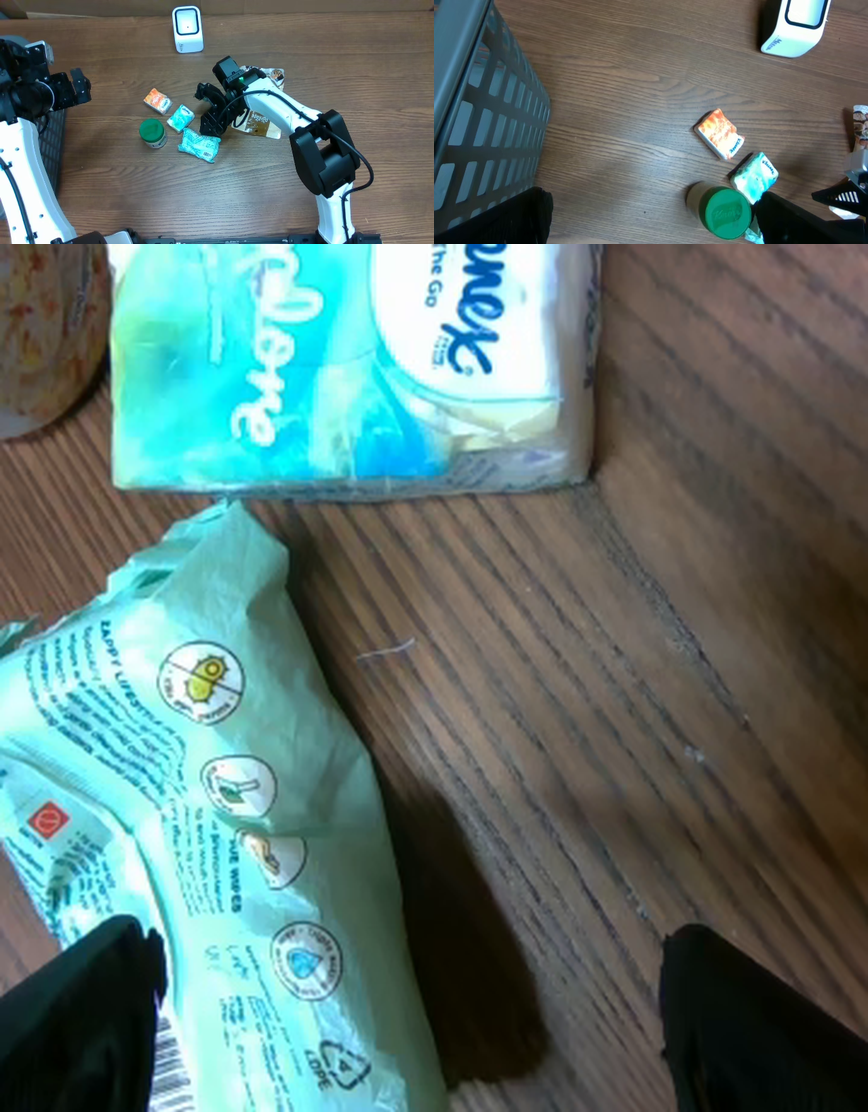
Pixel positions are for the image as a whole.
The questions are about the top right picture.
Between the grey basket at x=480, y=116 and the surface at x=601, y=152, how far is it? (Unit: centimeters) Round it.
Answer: 23 centimeters
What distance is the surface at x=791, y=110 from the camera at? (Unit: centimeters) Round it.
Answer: 42 centimeters
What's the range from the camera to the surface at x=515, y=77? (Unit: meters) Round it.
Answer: 0.19 meters
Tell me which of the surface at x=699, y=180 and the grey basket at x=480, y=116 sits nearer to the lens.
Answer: the grey basket at x=480, y=116
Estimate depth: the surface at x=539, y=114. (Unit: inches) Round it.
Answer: 11 inches
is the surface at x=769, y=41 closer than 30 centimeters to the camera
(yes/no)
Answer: no
